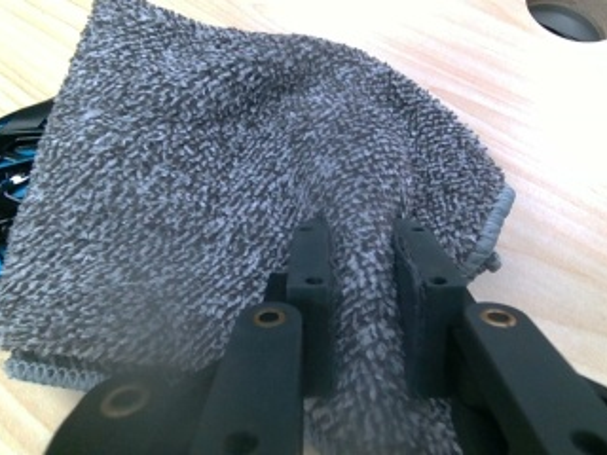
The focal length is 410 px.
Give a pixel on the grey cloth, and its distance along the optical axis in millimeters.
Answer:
[234, 171], 117 millimeters

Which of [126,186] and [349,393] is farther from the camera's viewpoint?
[126,186]

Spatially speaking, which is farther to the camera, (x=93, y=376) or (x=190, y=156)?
(x=190, y=156)

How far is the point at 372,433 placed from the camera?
0.242ft

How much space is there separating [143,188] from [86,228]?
0.054 feet

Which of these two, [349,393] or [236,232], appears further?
[236,232]

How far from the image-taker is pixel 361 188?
0.105 m

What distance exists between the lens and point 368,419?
0.075 meters

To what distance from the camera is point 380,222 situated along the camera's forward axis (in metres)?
0.097

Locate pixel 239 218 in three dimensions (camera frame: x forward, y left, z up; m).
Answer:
(0.108, 0.016, 0.002)

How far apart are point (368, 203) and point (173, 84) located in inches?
2.68

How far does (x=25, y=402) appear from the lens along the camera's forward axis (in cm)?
14.0

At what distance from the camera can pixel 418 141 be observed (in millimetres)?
131

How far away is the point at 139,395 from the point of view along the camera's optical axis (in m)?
0.058

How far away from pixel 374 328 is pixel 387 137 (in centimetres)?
6.4

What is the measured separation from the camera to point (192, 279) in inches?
3.89

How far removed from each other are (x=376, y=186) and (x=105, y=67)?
8.6 centimetres

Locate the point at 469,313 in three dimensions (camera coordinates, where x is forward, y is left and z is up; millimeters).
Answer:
(69, -28, -15)
